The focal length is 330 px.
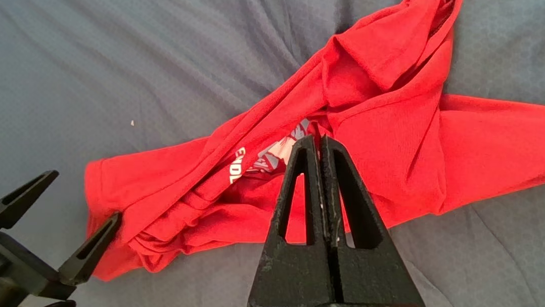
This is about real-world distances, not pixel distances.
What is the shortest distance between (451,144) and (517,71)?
9.0 cm

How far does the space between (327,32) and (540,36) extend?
0.618ft

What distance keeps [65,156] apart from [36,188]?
0.10 meters

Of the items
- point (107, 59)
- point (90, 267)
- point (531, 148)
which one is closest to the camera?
point (531, 148)

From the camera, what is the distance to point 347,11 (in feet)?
1.08

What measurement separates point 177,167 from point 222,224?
78 mm

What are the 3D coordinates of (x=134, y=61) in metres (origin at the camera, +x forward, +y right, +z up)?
(0.412, -0.170, 0.114)

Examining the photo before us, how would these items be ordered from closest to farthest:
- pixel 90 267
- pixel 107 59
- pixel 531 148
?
1. pixel 531 148
2. pixel 90 267
3. pixel 107 59

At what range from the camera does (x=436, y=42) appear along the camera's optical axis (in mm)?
274

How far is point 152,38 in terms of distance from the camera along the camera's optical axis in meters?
0.41

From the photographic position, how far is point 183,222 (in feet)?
1.08

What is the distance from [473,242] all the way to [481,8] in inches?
8.43

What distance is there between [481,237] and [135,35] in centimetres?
44.4

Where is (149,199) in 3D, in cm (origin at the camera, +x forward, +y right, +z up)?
(34.7, -12.8, -4.8)

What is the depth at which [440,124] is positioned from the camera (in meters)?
0.27

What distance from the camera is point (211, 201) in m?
0.32

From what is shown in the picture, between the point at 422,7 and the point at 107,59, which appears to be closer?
the point at 422,7

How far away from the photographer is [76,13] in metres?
0.46

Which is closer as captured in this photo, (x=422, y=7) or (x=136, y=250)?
(x=422, y=7)

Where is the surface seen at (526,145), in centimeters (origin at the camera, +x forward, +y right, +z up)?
(25.2, 20.7, 0.6)

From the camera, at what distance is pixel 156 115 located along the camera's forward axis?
1.287 feet

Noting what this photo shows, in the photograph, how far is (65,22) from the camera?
1.505 feet

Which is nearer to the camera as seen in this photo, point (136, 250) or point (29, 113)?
point (136, 250)
